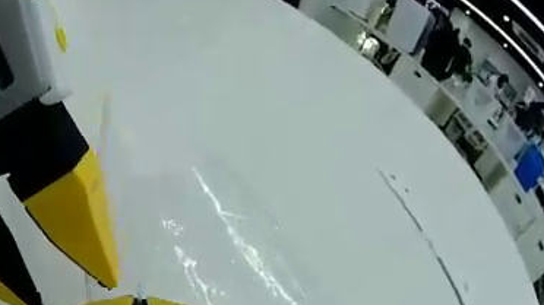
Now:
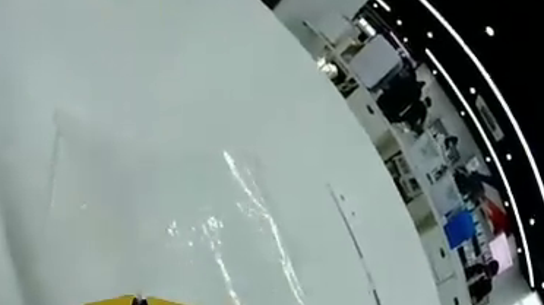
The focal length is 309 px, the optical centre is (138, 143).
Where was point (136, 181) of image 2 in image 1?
[191, 208]
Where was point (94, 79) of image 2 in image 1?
[141, 131]
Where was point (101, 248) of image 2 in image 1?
[170, 266]
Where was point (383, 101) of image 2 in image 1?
[427, 60]
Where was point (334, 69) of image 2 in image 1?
[375, 42]
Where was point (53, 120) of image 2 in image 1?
[115, 174]
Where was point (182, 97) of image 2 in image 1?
[220, 125]
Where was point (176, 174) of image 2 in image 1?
[224, 195]
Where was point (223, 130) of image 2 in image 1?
[262, 145]
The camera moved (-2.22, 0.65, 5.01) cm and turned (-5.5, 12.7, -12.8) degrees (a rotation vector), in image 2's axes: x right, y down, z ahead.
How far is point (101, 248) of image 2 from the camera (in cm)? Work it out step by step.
Same point in image 1: (170, 266)
Lens distortion: too large to triangulate
Estimated depth ≈ 17.8 cm
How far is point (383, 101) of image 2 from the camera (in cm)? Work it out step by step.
Same point in image 1: (427, 60)
Lens distortion: too large to triangulate
Estimated depth ≈ 180.6 cm
